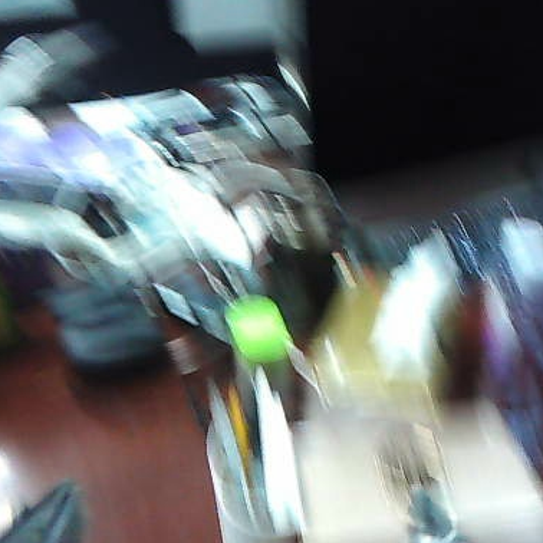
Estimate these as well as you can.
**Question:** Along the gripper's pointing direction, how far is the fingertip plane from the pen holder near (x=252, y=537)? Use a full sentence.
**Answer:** The forward offset of the pen holder near (x=252, y=537) from the gripper's fingertips along the gripper's axis is 18.6 centimeters.

